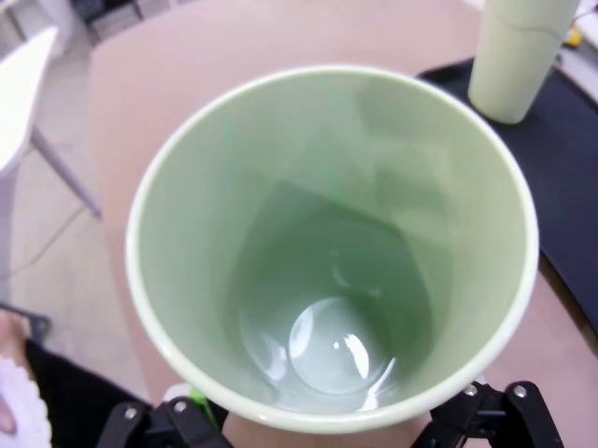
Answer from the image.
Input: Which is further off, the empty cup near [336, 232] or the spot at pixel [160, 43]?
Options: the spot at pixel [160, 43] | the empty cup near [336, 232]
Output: the spot at pixel [160, 43]
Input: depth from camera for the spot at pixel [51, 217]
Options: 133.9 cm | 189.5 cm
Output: 133.9 cm
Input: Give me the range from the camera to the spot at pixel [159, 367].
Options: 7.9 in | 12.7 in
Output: 7.9 in
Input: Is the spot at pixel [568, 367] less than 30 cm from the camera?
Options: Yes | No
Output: Yes
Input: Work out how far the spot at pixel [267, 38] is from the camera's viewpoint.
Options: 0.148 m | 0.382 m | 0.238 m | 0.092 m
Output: 0.382 m
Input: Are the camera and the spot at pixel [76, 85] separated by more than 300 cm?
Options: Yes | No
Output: No
